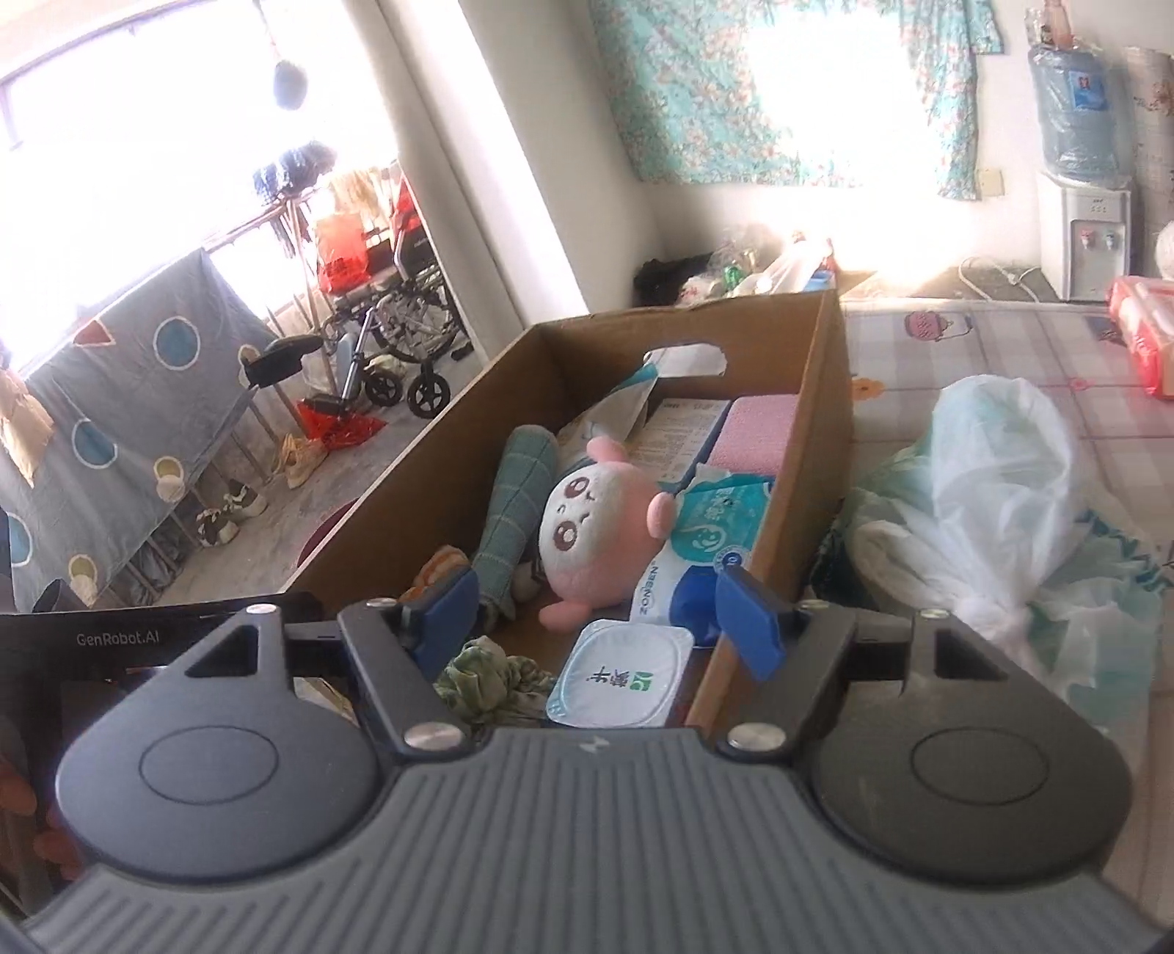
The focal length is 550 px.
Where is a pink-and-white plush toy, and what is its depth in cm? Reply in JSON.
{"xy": [609, 518], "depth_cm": 34.8}
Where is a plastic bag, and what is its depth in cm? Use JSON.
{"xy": [992, 521], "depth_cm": 19.5}
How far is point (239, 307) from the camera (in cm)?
201.0
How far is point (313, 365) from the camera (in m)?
2.05
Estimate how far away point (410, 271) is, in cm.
180.0
